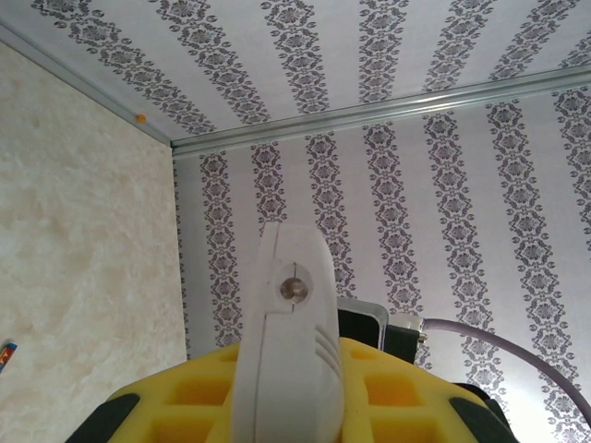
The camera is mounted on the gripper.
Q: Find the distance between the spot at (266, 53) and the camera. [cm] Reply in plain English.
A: Measured from the camera, the spot at (266, 53) is 59.9 cm away.
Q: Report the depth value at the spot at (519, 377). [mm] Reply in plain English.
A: The z-distance from the camera to the spot at (519, 377) is 726 mm.
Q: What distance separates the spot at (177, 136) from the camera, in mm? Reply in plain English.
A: From where the picture was taken, the spot at (177, 136) is about 869 mm away.
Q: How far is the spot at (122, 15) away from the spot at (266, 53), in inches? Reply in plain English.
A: distance from the spot at (122, 15) to the spot at (266, 53) is roughly 8.7 in
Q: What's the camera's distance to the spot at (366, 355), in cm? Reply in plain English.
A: From where the picture was taken, the spot at (366, 355) is about 8.1 cm away.
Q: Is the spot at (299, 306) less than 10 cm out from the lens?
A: Yes
